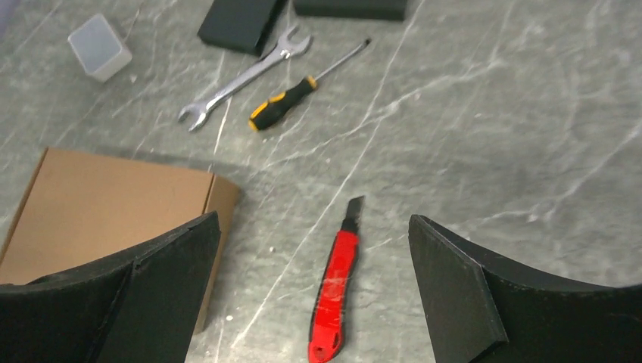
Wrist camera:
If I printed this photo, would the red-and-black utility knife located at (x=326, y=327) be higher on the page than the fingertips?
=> no
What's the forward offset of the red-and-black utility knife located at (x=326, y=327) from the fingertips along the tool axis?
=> about 2.2 cm
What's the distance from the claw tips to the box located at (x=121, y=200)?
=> about 34.3 cm
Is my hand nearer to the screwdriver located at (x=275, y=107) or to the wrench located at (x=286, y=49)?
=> the screwdriver
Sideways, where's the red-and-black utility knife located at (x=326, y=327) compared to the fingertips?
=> right by 0.5 cm
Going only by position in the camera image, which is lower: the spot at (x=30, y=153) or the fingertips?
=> the fingertips
